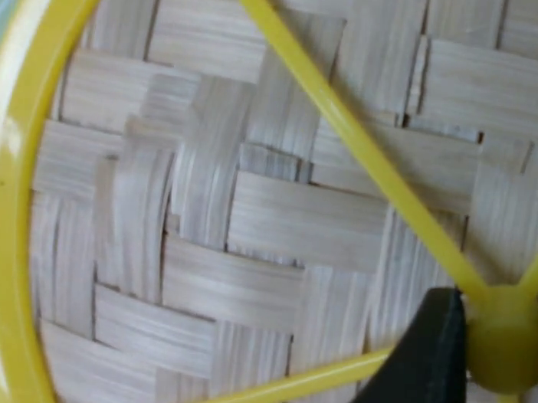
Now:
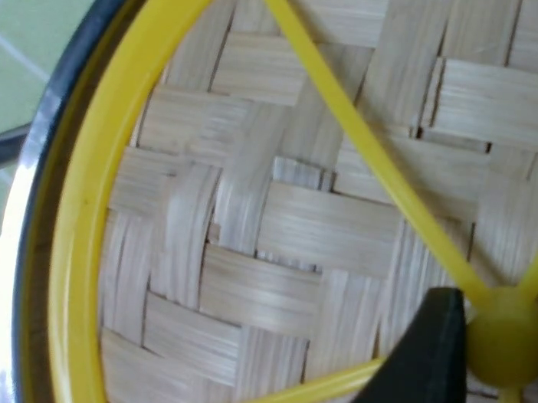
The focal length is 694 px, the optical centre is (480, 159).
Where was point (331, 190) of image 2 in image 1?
[309, 181]
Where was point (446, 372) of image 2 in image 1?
on the gripper
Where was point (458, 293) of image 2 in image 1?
on the gripper
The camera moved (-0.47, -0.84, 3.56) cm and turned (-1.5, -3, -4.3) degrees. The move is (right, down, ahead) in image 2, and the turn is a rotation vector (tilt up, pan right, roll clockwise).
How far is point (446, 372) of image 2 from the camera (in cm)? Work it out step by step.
Match in image 1: it moves with the camera, so can't triangulate
Estimated depth ≈ 8.8 cm
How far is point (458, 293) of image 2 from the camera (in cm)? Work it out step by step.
Match in image 1: it moves with the camera, so can't triangulate
Estimated depth ≈ 11.2 cm
